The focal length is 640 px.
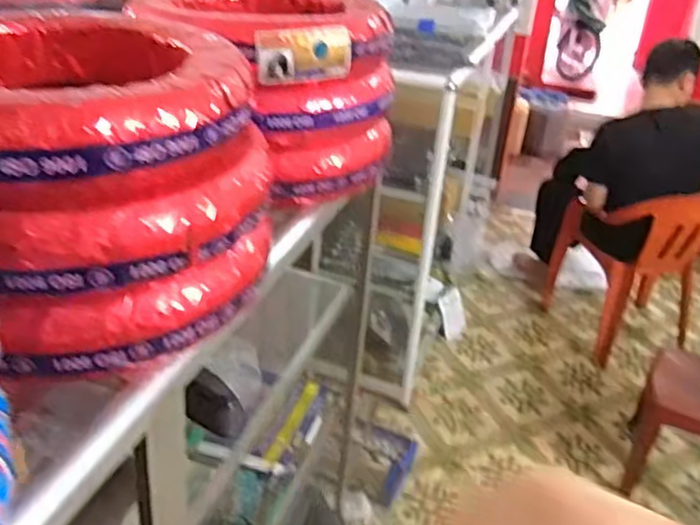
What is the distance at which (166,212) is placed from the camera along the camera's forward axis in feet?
1.947

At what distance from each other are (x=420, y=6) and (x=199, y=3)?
1546 millimetres

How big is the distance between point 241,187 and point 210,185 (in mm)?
36

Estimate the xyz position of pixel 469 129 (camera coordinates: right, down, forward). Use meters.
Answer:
(0.442, -0.502, 2.358)

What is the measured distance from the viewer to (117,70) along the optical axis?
2.633ft

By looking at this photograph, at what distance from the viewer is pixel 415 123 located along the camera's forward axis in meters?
1.967

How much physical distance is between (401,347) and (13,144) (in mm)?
1885

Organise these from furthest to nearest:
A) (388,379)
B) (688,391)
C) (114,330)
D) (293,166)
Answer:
(388,379), (688,391), (293,166), (114,330)

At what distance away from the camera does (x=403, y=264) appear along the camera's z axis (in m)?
2.203

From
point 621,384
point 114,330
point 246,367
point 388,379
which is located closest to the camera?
point 114,330

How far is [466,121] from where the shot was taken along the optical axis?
7.610 ft

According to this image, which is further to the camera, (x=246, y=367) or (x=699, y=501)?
(x=699, y=501)

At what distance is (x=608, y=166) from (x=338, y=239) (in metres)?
1.022

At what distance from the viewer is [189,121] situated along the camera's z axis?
1.879ft

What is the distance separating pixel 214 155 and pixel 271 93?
0.854 ft

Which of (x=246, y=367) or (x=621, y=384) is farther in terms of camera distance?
(x=621, y=384)

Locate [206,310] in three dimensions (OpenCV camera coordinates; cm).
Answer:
(-15.0, 4.7, 66.9)

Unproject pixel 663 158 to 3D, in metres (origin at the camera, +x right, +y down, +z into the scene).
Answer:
(1.033, -0.354, 2.148)

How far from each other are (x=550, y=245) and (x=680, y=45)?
2.991ft

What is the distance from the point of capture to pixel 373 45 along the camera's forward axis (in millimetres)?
933

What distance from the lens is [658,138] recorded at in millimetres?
2115

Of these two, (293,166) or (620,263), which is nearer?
(293,166)

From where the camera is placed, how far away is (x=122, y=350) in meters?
0.627
